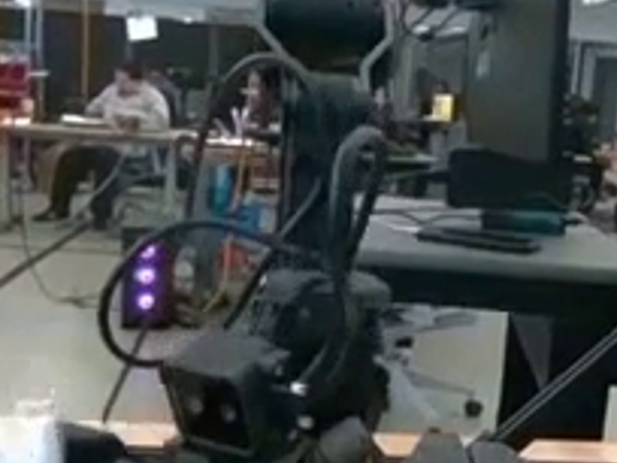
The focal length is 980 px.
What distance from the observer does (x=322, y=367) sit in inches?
16.65

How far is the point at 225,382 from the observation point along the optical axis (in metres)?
0.40

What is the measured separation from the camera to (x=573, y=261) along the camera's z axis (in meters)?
0.97

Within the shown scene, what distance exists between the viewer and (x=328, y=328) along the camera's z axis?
43.4 centimetres
